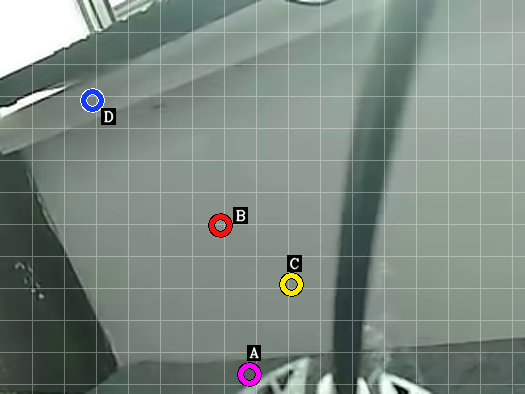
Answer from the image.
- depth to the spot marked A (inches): 25
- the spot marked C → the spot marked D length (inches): 8
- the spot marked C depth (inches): 24
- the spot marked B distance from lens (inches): 25
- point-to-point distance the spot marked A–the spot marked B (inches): 5
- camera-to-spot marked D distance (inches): 26
